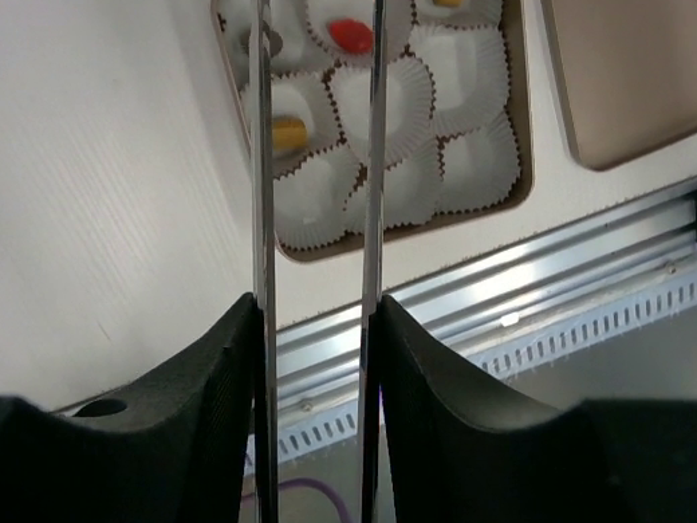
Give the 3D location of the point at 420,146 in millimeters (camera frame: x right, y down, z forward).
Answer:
(50, -80, 367)

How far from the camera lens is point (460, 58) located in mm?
366

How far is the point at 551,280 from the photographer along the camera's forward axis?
0.469 m

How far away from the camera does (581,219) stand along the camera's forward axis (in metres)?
0.451

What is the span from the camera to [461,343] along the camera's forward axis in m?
0.474

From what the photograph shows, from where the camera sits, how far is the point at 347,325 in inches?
17.55

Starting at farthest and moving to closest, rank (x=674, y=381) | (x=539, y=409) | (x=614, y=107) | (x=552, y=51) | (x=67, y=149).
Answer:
(x=674, y=381) → (x=614, y=107) → (x=552, y=51) → (x=67, y=149) → (x=539, y=409)

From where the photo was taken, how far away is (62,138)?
34.5 cm

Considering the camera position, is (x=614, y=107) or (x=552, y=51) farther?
(x=614, y=107)

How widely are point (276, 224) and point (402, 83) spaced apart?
0.132 meters

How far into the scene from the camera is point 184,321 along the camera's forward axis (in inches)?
16.35

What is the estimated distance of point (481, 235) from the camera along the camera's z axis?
438mm

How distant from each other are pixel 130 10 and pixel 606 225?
40.7cm

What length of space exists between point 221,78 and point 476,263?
0.822 ft

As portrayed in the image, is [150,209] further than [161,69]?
Yes

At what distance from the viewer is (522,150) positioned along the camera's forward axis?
0.371 m

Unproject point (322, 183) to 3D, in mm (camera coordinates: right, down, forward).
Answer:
(-19, -57, 378)

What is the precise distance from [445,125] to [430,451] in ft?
1.065

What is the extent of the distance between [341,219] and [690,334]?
1.258 feet

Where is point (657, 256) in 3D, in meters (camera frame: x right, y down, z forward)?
(0.278, -0.004, 0.480)

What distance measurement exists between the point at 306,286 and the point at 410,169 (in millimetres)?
125

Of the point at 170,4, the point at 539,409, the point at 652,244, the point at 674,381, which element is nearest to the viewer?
the point at 539,409

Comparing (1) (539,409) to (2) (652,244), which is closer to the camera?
(1) (539,409)
